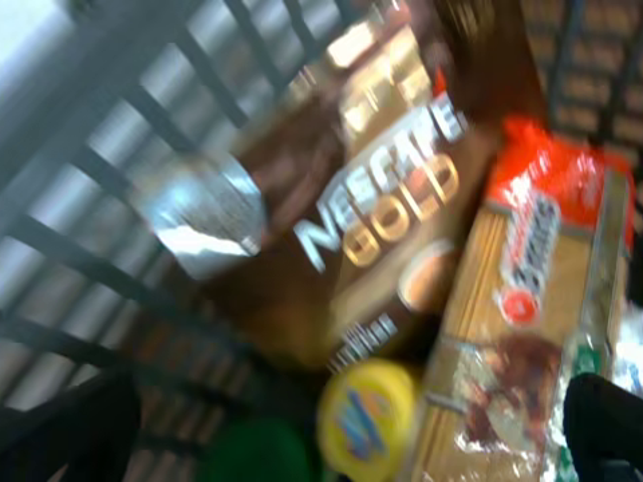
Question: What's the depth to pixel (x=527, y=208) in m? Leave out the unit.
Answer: 0.215

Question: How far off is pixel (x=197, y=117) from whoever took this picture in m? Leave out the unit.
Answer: 0.235

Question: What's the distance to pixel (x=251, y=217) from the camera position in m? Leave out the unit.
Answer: 0.192

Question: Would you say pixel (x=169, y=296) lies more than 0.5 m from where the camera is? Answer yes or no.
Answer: No

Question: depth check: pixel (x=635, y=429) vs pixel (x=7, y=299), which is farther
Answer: pixel (x=7, y=299)

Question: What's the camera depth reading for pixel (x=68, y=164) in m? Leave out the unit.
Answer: 0.185

